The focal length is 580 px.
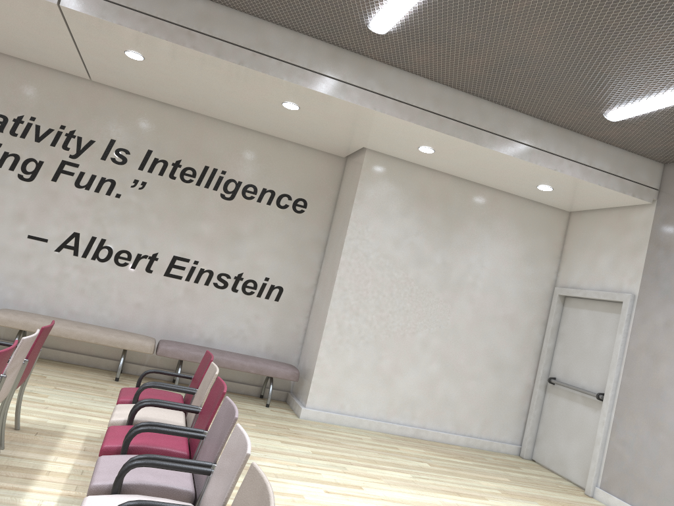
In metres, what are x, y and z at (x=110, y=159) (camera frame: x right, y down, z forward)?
(-2.90, -1.20, 7.45)

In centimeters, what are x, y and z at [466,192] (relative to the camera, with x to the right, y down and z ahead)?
(177, -83, 794)

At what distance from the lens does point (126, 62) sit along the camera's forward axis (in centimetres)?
627

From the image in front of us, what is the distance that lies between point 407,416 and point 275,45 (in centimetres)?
487

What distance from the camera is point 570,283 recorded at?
316 inches

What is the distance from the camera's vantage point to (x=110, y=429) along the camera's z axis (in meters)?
3.63

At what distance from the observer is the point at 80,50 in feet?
20.5

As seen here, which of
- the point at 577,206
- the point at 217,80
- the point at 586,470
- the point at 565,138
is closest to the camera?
the point at 217,80

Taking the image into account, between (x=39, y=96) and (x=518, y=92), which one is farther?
(x=39, y=96)

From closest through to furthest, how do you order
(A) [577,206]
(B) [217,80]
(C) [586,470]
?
1. (B) [217,80]
2. (C) [586,470]
3. (A) [577,206]

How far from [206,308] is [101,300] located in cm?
132

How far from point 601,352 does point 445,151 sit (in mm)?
3185

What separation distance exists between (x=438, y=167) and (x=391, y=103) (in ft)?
5.92

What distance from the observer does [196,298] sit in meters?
7.76

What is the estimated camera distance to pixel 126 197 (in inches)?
296

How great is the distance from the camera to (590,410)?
284 inches

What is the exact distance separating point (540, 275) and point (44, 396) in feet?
20.9

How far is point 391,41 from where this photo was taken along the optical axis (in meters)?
5.42

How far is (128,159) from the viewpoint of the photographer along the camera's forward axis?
24.7 feet

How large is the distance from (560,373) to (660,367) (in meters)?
1.67

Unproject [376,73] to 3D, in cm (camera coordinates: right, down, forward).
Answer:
(40, -183, 593)

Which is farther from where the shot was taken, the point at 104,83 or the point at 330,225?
the point at 330,225

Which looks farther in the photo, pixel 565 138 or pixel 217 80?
pixel 565 138
